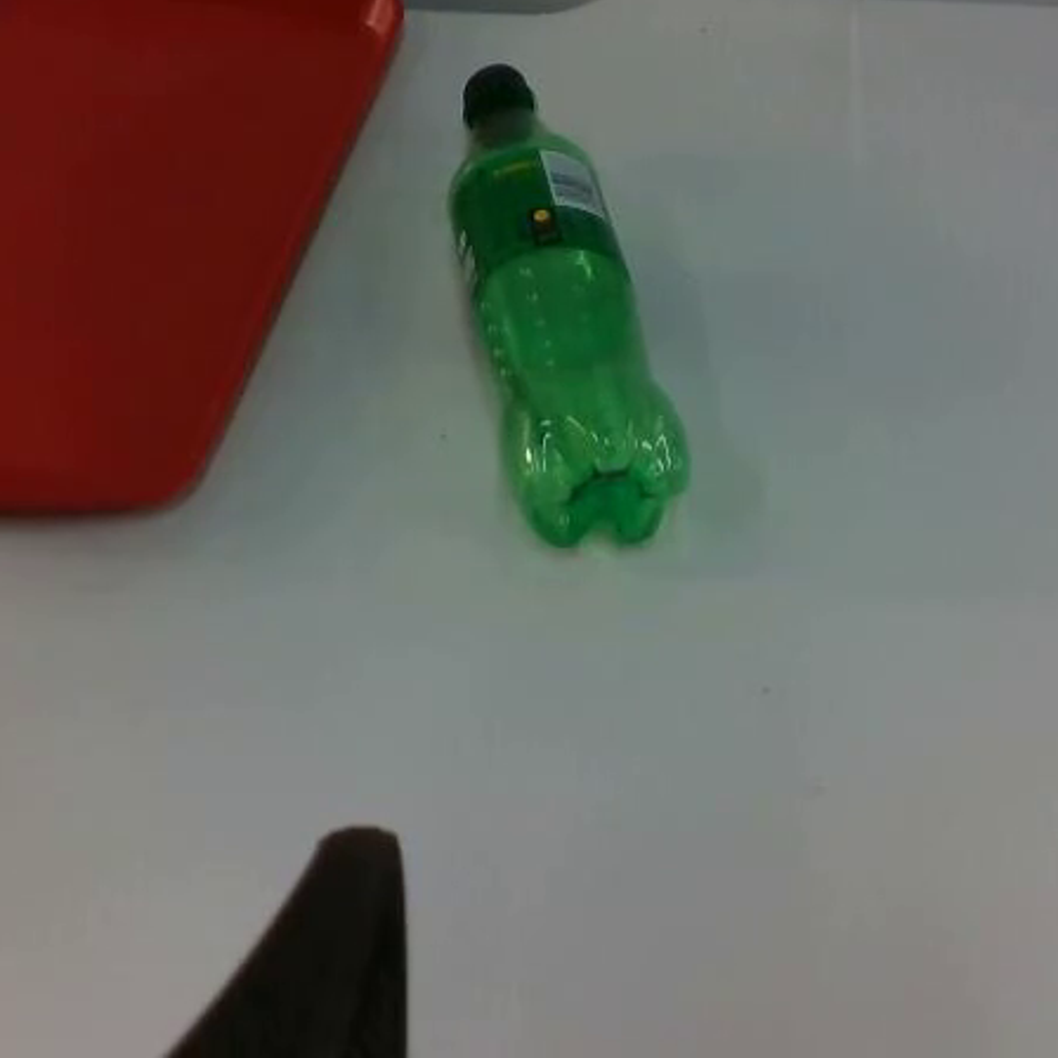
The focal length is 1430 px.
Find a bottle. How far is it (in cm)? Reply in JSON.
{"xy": [593, 438], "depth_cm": 46.5}
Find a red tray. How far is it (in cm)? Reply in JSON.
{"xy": [10, 237], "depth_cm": 60.5}
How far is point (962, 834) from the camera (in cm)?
42.2
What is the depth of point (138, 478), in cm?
51.5
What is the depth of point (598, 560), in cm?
49.1
